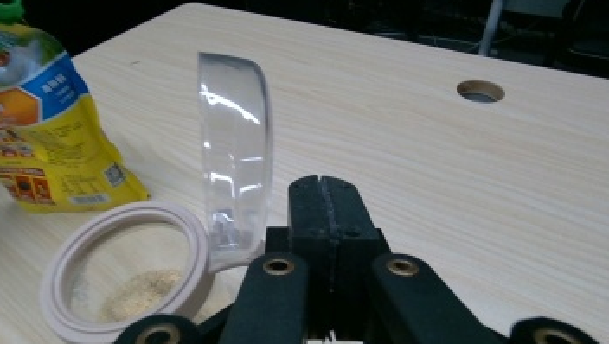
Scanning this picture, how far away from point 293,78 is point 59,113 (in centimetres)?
28.3

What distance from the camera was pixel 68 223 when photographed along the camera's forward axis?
31.6cm

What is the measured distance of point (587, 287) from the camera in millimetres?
256

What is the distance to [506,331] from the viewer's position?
236 mm

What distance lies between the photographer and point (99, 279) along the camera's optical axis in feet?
0.65

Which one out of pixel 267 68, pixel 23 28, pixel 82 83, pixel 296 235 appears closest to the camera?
pixel 296 235

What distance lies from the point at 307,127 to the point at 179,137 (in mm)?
137

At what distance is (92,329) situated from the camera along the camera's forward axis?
149 mm

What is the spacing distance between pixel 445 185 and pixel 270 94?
0.23m

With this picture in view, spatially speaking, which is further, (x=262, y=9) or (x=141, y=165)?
(x=262, y=9)

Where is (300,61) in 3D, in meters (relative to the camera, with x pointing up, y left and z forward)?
(0.148, 0.006, 0.508)

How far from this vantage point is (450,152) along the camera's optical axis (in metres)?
0.36

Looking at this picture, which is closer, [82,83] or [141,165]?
[82,83]

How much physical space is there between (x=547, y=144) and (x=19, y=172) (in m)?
0.47

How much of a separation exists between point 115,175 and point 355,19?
1860 mm

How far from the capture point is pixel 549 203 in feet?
1.02

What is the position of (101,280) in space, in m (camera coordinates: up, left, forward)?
(-0.060, 0.113, 0.201)

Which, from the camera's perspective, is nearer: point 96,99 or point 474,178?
point 474,178

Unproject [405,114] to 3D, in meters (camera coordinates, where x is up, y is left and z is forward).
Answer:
(0.061, -0.107, 0.407)

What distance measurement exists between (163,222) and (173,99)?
0.29 m

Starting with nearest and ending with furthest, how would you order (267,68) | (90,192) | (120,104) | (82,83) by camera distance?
(82,83) → (90,192) → (120,104) → (267,68)

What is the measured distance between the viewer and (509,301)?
0.25 m

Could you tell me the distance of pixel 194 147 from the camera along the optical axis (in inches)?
15.13
